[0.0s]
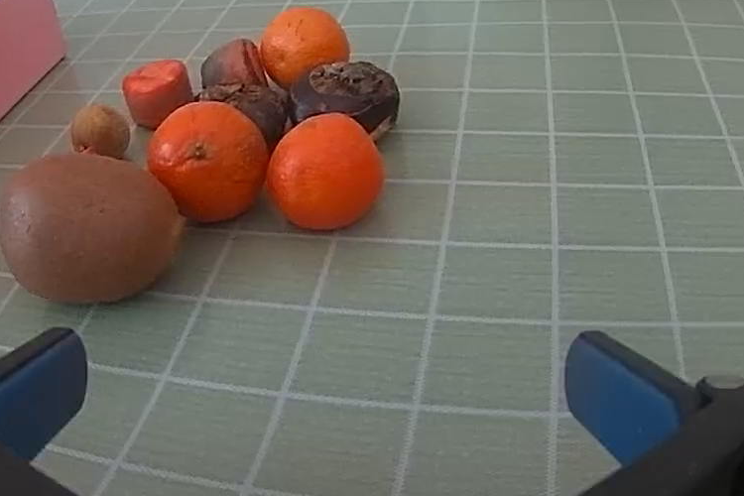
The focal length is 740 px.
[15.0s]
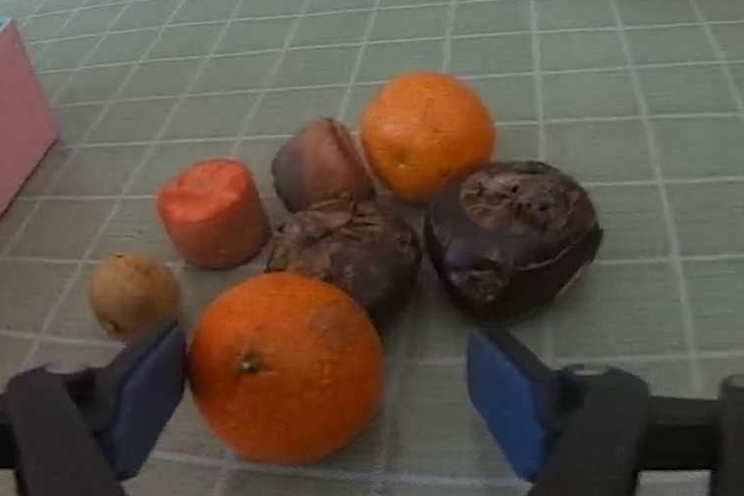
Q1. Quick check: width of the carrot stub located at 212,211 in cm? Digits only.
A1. 3.0

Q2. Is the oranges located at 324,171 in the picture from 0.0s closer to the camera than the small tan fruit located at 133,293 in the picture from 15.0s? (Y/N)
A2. N

